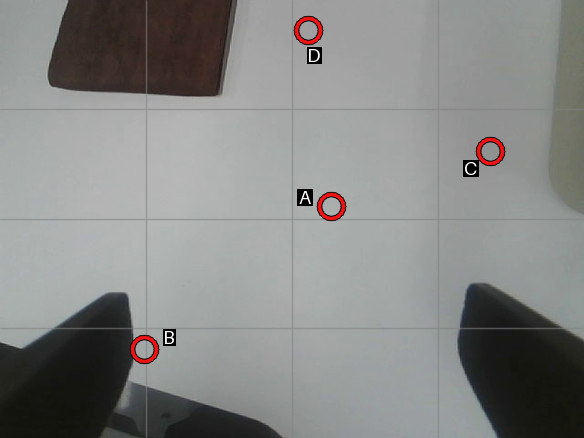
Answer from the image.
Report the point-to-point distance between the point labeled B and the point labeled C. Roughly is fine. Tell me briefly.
~31 centimeters

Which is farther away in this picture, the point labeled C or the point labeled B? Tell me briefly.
I think the point labeled B.

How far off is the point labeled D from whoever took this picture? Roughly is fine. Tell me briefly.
About 36 centimeters.

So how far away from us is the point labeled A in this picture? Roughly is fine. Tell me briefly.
Close to 34 centimeters.

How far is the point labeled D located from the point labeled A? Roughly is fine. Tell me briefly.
Estimated: 14 centimeters.

